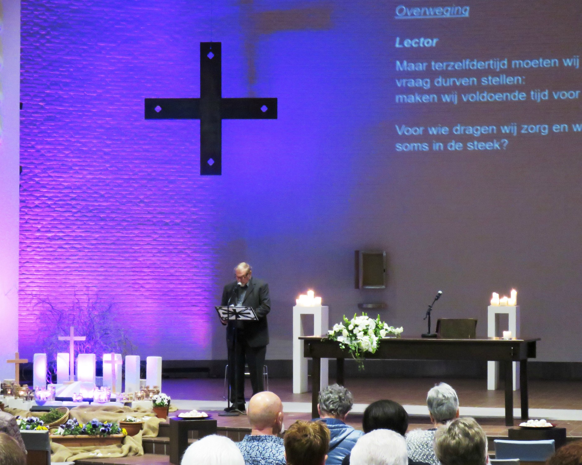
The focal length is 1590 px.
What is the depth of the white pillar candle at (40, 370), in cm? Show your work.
Edges: (40, 353), (39, 387)
Physical size ≈ 34.0 cm
Apparent size = √((40 − 39)² + (387 − 353)²) = 34 px
Depth = focal length × physical size ÷ apparent size = 1590 × 34.0 ÷ 34 = 1590.0 cm
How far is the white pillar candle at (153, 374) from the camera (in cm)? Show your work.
Edges: (160, 356), (159, 391)
Physical size ≈ 33.5 cm
Apparent size = √((160 − 159)² + (391 − 356)²) = 35 px
Depth = focal length × physical size ÷ apparent size = 1590 × 33.5 ÷ 35 = 1521.9 cm
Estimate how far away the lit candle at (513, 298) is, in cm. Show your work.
Edges: (512, 288), (512, 306)
Physical size ≈ 18.7 cm
Apparent size = 306 − 288 = 18 px
Depth = focal length × physical size ÷ apparent size = 1590 × 18.7 ÷ 18 = 1651.8 cm
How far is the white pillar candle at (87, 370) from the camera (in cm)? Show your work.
Edges: (86, 353), (86, 381)
Physical size ≈ 28.0 cm
Apparent size = 381 − 353 = 28 px
Depth = focal length × physical size ÷ apparent size = 1590 × 28.0 ÷ 28 = 1590.0 cm
